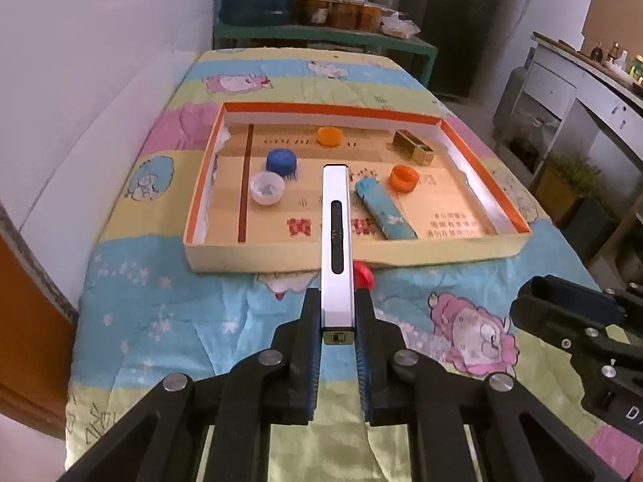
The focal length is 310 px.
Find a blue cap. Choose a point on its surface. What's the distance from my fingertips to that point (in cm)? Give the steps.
Where the fingertips would meet: pixel (337, 297), depth ≈ 13.1 cm
Blue cap: pixel (281, 161), depth ≈ 28.8 cm
Forward = object depth - fingertip depth = 28.8 - 13.1 = 15.7 cm
Right of the fingertips ≈ -5.4 cm
Down from the fingertips ≈ -8.7 cm
Distance = sqrt(forward^2 + right^2 + down^2) = sqrt(15.7^2 + (-5.4)^2 + (-8.7)^2) = 18.7 cm
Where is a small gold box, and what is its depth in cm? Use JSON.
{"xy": [414, 148], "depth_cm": 35.9}
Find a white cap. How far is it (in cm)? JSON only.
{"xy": [267, 189], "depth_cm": 27.5}
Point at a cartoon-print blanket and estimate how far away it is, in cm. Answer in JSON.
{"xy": [166, 309], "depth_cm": 18.2}
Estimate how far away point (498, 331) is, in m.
0.210
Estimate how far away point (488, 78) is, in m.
2.070
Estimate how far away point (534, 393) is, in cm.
17.1
